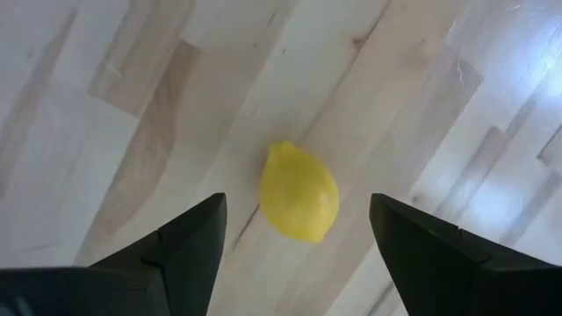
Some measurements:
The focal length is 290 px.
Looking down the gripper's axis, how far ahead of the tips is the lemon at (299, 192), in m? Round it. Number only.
0.03
